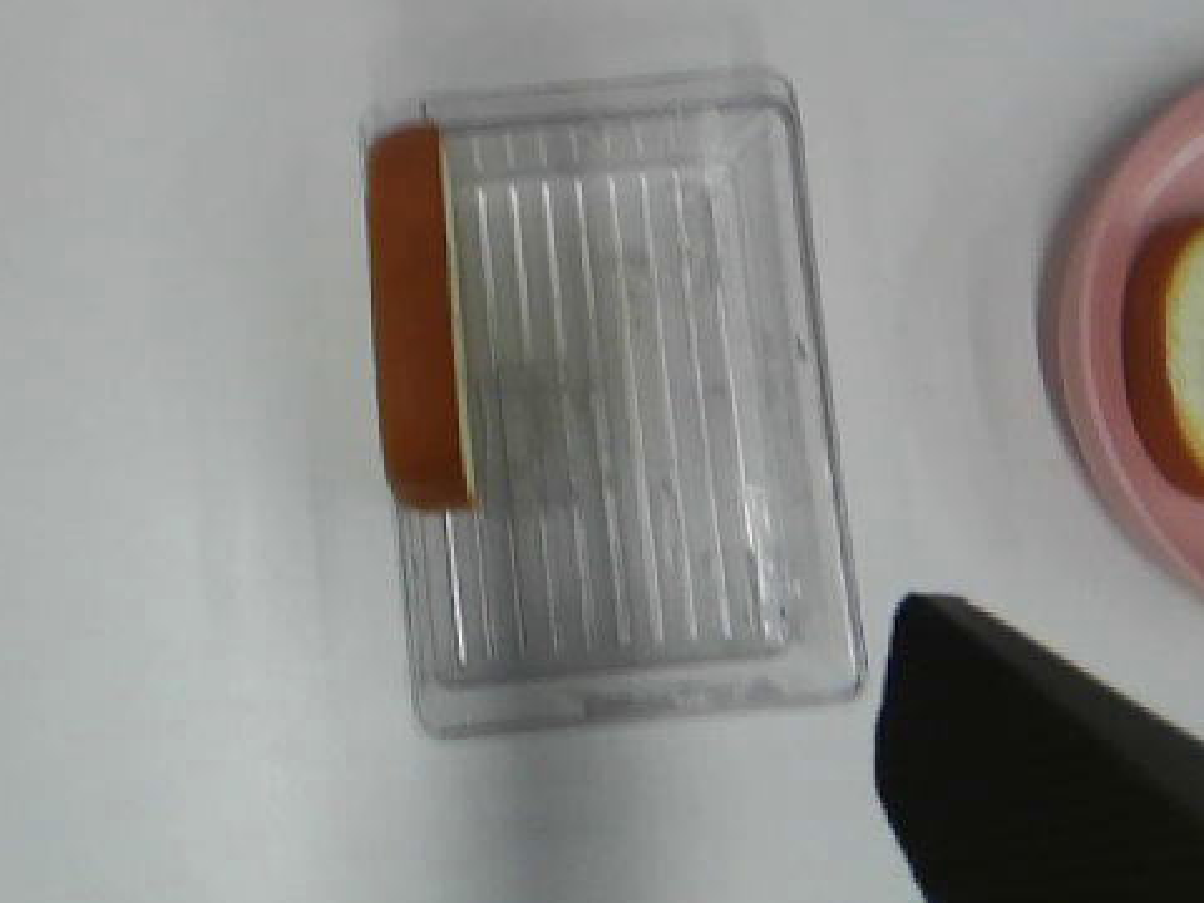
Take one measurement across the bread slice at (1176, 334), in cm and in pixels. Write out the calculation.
Real size ≈ 8.4 cm
Opposite edges: (1176, 224), (1176, 482)
Size in pixels = 482 - 224 = 258 px
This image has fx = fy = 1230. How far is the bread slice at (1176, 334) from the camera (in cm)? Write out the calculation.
Distance from the camera = focal length × real size / size in pixels = 1230 × 8.4 / 258 = 40.0 cm
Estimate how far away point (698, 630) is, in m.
0.410
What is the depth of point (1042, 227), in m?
0.425
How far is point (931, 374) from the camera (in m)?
0.420
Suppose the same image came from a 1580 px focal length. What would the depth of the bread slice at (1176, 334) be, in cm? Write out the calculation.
Distance from the camera = focal length × real size / size in pixels = 1580 × 8.4 / 258 = 51.4 cm
